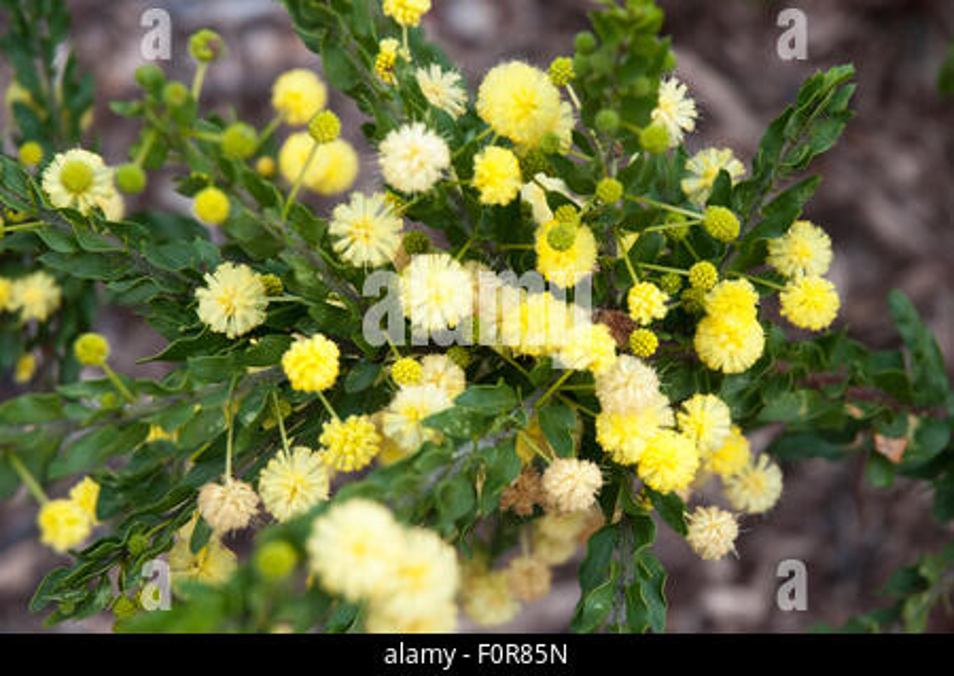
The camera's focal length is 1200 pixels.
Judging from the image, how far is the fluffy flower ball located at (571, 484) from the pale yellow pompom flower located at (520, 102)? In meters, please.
It's about 0.063 m.

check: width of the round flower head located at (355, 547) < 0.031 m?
yes

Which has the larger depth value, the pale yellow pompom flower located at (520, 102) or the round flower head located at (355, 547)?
Looks like the pale yellow pompom flower.

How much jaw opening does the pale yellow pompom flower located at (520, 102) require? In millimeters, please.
Looks like 12 mm.

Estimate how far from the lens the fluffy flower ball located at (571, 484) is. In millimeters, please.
Somewhere near 196 mm.

